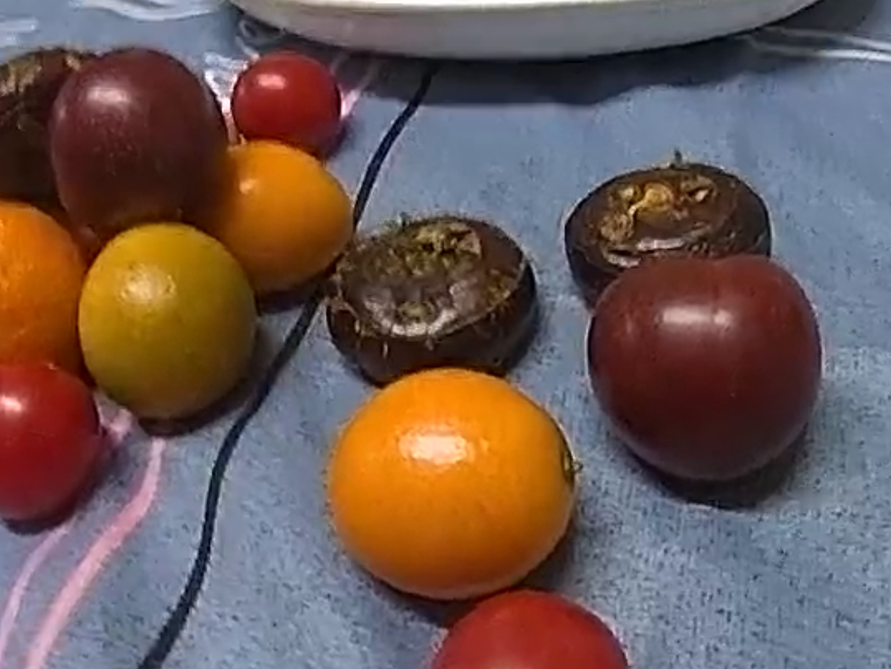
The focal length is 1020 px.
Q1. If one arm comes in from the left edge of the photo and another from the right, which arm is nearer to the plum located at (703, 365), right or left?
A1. Right

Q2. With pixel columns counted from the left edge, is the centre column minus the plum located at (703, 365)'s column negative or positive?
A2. Negative

